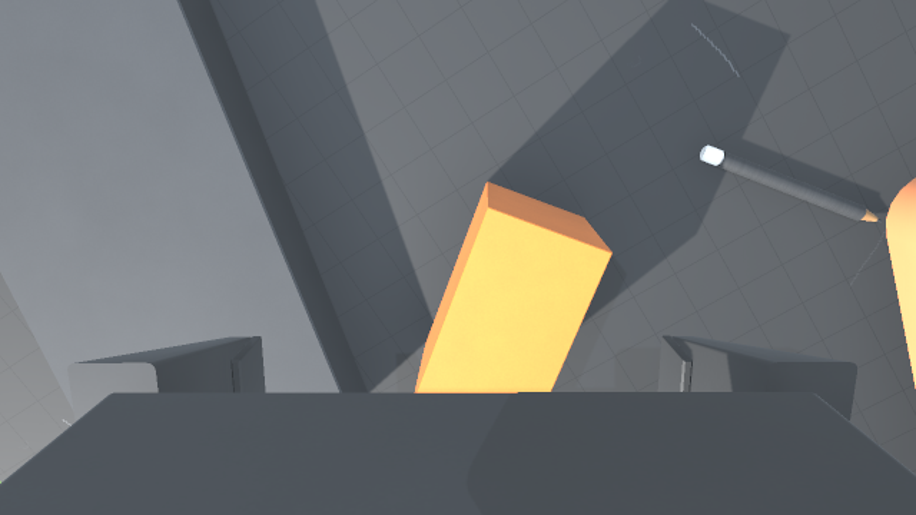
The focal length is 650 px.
The jaws are nearer to one of the box at (149, 195) and the block at (513, 298), namely the block.
Measured from the fingertips, the pen is 0.20 m away.
Lining up the fingers on the point at (352, 169) means moving them 0.05 m to the left and 0.04 m up.
